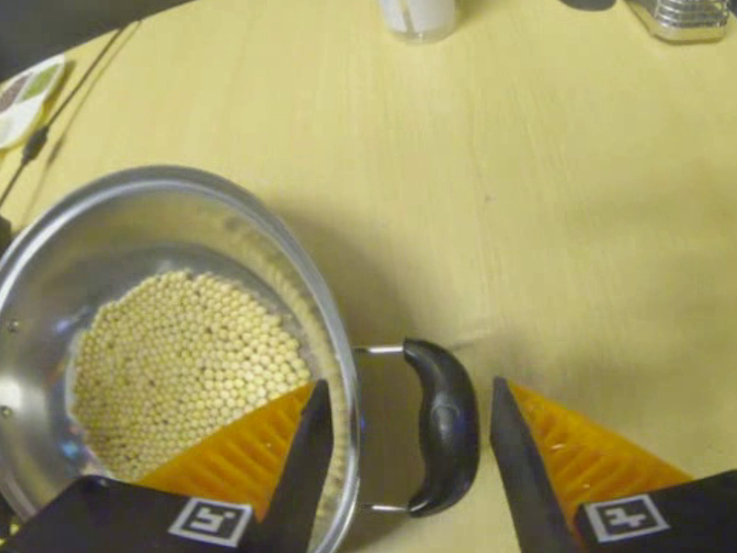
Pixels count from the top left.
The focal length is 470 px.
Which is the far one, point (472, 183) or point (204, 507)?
point (472, 183)
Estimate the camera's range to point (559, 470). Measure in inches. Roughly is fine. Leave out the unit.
4
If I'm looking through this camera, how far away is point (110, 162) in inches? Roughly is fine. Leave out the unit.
14
